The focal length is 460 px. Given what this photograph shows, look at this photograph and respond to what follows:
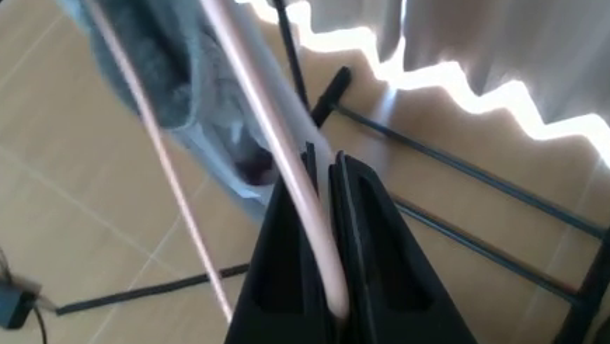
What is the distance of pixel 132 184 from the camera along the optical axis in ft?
3.85

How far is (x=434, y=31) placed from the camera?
3.250 ft

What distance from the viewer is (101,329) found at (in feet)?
3.48

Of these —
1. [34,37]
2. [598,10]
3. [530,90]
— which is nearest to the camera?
[598,10]

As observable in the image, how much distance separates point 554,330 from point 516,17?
60.6cm

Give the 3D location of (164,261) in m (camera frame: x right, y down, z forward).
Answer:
(-0.341, 0.218, 1.093)

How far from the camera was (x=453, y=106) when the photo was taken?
1.10 metres

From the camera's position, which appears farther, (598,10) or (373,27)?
(373,27)

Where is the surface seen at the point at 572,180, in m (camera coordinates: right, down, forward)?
(0.576, 0.019, 0.995)

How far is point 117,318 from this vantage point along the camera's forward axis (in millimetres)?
1064

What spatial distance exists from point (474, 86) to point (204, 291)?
787 mm

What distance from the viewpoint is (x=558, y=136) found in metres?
1.03

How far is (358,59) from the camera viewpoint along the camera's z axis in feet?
3.87

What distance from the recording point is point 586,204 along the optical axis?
3.193ft

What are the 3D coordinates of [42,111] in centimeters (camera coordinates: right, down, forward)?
(-75.5, -17.3, 129.5)

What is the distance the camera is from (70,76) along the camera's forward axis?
1.32 meters

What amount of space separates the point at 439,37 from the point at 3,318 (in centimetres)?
120.2

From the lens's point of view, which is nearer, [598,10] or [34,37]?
[598,10]

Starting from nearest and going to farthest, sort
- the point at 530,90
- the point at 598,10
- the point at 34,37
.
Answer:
the point at 598,10
the point at 530,90
the point at 34,37

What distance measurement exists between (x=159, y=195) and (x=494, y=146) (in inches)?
32.11

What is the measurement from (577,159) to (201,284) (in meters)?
0.89

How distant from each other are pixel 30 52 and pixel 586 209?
155.1 centimetres

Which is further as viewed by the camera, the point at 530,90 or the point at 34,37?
the point at 34,37
